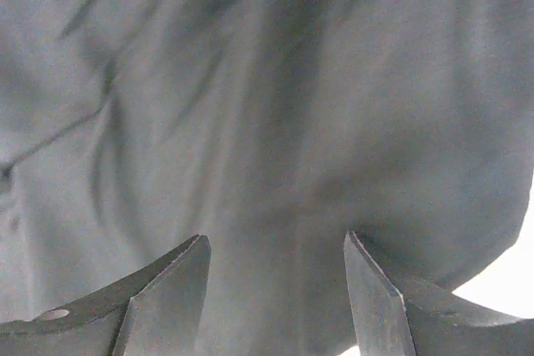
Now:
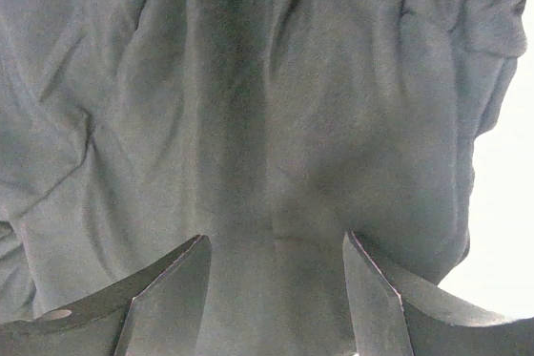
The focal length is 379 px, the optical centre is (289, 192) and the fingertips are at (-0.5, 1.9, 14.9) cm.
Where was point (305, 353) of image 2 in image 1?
[314, 338]
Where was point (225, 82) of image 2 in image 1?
[281, 38]
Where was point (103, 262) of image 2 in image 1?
[103, 229]
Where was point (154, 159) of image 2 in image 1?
[176, 117]
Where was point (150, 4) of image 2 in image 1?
out of view
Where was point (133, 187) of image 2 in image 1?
[149, 143]
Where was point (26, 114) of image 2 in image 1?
[40, 51]
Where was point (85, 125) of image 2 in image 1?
[106, 69]
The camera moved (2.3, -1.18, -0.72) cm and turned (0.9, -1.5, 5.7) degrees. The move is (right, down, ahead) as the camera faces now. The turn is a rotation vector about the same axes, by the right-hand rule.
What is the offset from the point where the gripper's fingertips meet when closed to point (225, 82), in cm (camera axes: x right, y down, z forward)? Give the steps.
Same point in image 1: (281, 38)
Lens distortion: small
With the camera's turn undone = (281, 38) rotated by (-0.9, 1.5, -5.7) degrees = (276, 46)
Parallax in x = 276 - 225 = 51 px
Pixels from centre = 276 - 289 = -13 px
Depth = (focal length × move right - pixels from centre × move ahead) / parallax = (379 × 2.3 - (-13) × (-0.72)) / 51 = (871.7 - 9.36) / 51 = 862.34 / 51 = 16.9 cm
Right of the camera = (x - centre x) × depth / focal length = (225 - 289) × 16.9 / 379 = -2.9 cm
Down from the camera = (y - centre y) × depth / focal length = (82 - 192) × 16.9 / 379 = -4.9 cm
Offset = (right, down, depth) - fingertips = (-2.9, -4.9, 16.9) - (-0.5, 1.9, 14.9) = (-2.4, -6.8, 2.0) cm
Is that point where the fingertips would close? no
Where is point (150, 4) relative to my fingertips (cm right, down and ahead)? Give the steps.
Same point in image 1: out of view, so can't triangulate
Depth ≈ 16.5 cm
Right of the camera ≈ -6.2 cm
Down from the camera ≈ -8.3 cm
Offset = (right, down, depth) - fingertips = (-6.2, -8.3, 16.5) - (-0.5, 1.9, 14.9) = (-5.7, -10.2, 1.6) cm
Is that point where the fingertips would close? no
